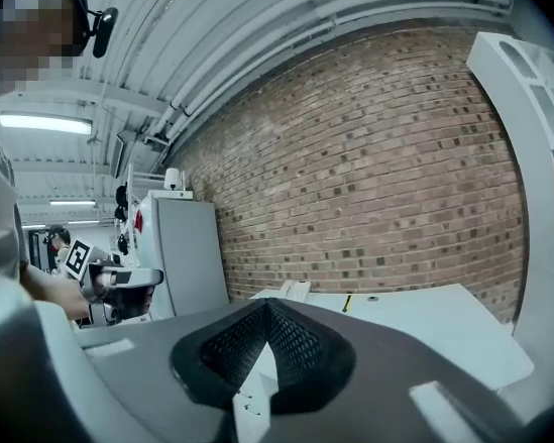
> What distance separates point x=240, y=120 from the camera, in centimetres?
119.5cm
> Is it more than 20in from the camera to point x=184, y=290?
yep
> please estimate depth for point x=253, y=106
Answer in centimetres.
111.8cm
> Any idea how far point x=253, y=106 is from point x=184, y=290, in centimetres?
154.1cm
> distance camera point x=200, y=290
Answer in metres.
1.016m
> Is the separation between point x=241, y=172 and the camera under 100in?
yep
